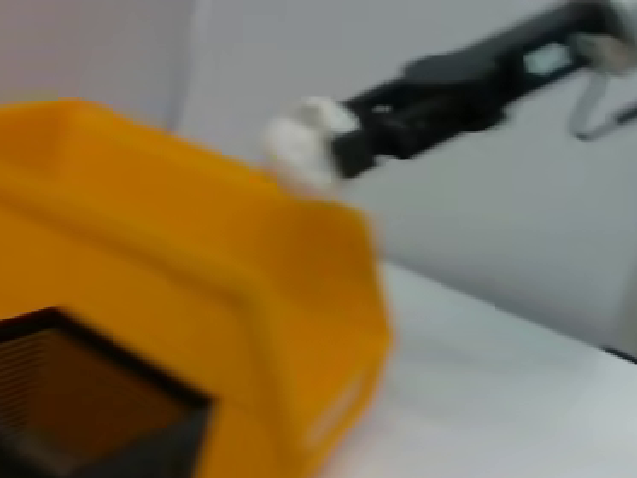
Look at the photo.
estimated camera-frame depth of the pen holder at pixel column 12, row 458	28.5 cm
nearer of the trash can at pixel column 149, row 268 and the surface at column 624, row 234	The trash can at pixel column 149, row 268
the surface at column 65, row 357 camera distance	36.3 cm
